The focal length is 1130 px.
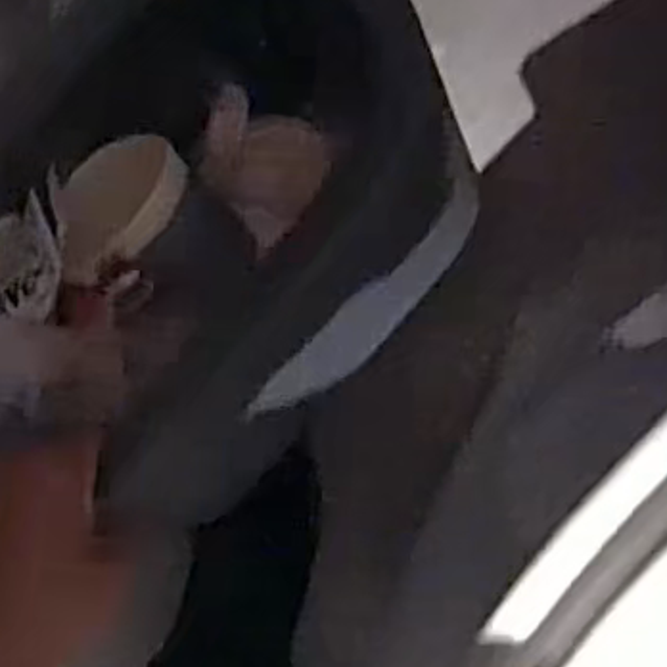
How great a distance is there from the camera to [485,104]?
793mm

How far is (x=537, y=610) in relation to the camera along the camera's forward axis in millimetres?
412

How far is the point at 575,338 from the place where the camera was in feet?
2.588

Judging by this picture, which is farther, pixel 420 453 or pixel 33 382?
pixel 420 453

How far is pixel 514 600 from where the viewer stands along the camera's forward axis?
41.5cm

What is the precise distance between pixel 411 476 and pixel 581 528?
389 mm

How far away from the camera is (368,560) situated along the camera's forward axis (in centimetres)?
79.0

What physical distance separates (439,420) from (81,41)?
380 millimetres

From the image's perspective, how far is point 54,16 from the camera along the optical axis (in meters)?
0.811

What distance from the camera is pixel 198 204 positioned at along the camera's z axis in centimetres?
56.0

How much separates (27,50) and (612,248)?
0.446 m

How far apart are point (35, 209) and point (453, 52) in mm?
405

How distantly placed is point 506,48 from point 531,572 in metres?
0.476

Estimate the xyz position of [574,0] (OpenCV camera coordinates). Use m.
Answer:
(0.172, -0.238, 0.793)

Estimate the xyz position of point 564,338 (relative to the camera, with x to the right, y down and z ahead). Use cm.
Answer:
(16.1, 0.3, 79.3)

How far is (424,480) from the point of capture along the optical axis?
79.4 centimetres

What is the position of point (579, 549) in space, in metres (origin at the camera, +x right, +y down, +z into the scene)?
(0.088, 0.076, 0.410)

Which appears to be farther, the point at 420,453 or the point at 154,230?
the point at 420,453

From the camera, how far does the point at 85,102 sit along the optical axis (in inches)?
32.51

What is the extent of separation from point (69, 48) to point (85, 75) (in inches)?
0.87
